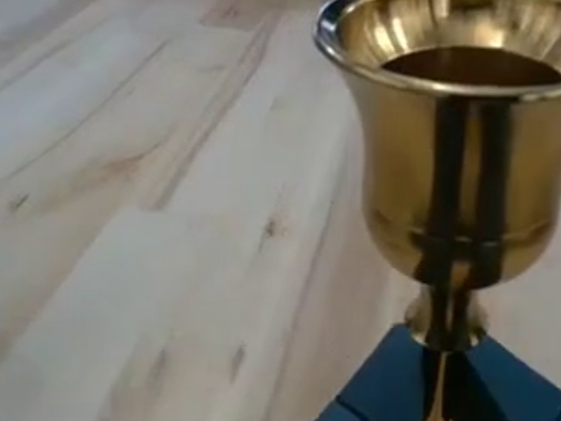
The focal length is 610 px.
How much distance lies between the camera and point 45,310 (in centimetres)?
26.1

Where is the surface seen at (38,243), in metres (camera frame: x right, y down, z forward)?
(-0.108, 0.016, 0.295)

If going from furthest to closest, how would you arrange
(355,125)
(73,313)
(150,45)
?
1. (150,45)
2. (355,125)
3. (73,313)

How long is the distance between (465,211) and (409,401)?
0.025 m

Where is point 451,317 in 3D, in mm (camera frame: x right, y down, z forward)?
(25, 16, 86)

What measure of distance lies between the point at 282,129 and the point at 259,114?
0.023 metres

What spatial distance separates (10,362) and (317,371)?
0.114 meters

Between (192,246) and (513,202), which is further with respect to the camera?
(192,246)

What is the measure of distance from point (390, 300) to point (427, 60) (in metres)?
0.177

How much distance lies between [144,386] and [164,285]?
0.173 feet

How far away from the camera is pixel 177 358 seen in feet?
0.779

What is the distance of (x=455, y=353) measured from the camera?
8.8 centimetres

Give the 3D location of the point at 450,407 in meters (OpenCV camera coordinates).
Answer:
(0.026, 0.031, 0.090)

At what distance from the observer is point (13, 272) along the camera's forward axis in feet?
0.918

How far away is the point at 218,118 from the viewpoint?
1.260ft

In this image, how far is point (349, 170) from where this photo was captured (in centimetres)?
33.7

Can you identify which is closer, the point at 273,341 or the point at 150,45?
the point at 273,341

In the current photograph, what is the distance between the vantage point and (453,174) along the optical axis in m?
0.074

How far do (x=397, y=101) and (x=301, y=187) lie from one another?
0.253 meters

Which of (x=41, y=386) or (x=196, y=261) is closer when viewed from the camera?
(x=41, y=386)

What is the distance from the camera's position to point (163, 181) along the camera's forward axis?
1.089ft

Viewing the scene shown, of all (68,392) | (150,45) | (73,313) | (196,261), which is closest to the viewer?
(68,392)

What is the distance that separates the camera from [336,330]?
0.803 feet
